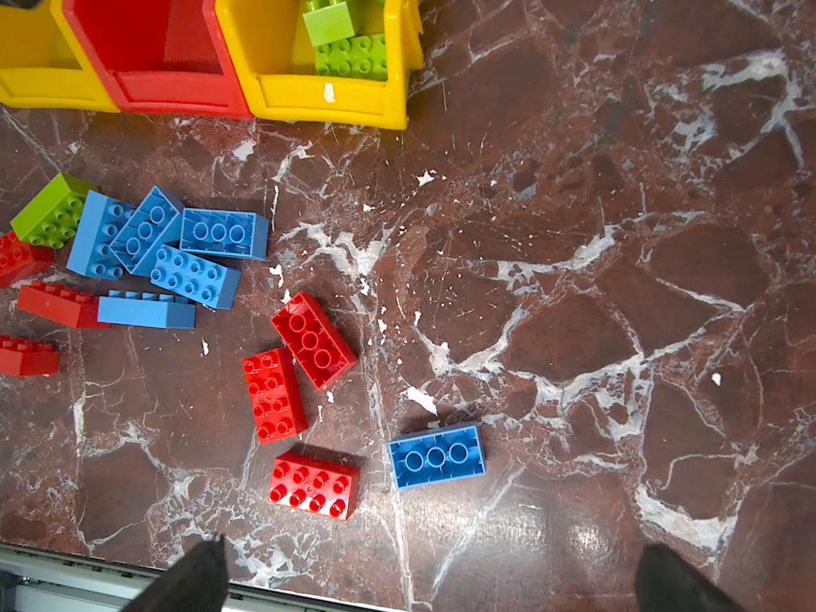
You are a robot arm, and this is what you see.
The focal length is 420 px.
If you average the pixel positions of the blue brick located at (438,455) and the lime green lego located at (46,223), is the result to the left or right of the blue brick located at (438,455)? Left
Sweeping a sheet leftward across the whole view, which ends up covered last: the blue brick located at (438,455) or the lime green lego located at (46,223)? The lime green lego
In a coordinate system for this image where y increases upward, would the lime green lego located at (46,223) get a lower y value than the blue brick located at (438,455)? No
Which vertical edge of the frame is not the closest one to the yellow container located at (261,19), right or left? Right
